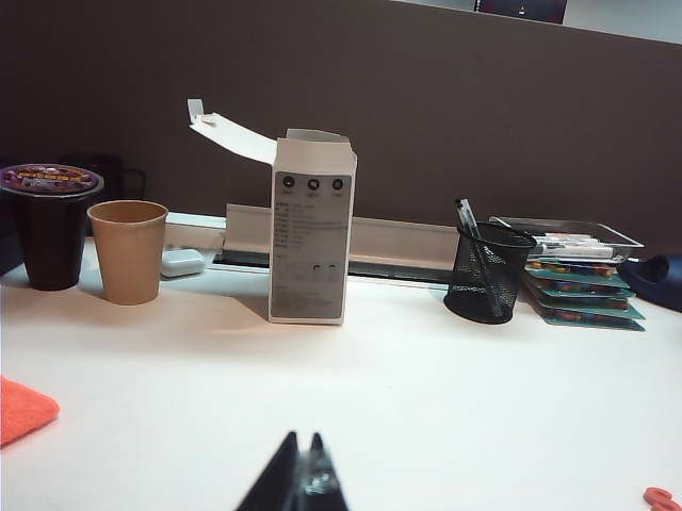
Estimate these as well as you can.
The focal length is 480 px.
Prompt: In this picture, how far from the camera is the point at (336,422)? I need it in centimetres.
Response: 37.7 centimetres

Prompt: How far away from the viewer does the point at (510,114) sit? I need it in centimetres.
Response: 69.4 centimetres

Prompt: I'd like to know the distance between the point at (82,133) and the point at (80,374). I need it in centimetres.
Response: 42.9 centimetres

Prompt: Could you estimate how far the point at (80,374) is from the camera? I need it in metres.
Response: 0.393 metres

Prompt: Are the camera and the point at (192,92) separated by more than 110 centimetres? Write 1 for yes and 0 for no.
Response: 0

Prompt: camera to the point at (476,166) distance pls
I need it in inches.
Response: 28.4 inches

